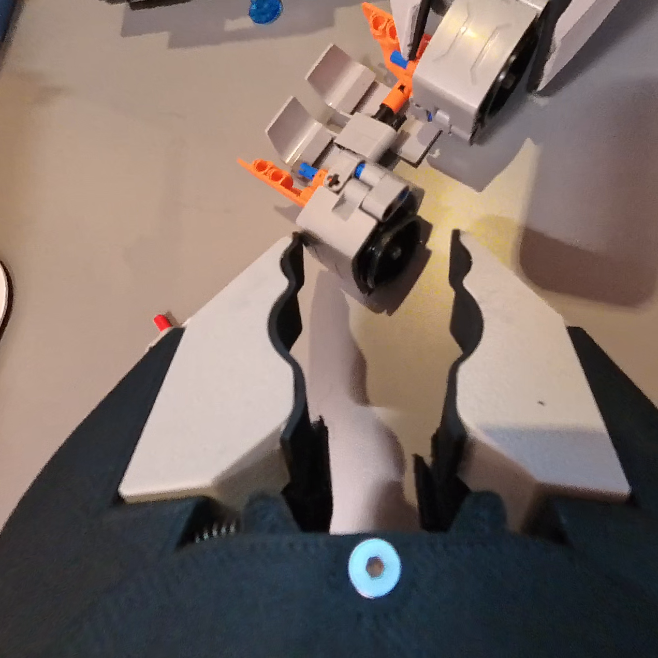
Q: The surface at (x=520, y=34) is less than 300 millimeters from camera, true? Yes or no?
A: yes
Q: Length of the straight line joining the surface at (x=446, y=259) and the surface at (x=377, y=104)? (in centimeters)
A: approximately 7.3 centimeters
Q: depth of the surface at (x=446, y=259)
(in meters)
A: approximately 0.158 meters
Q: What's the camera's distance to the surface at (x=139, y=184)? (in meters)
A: approximately 0.211 meters
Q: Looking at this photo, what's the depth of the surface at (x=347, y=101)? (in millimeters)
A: approximately 163 millimeters
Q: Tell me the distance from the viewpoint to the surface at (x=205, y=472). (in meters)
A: approximately 0.069 meters
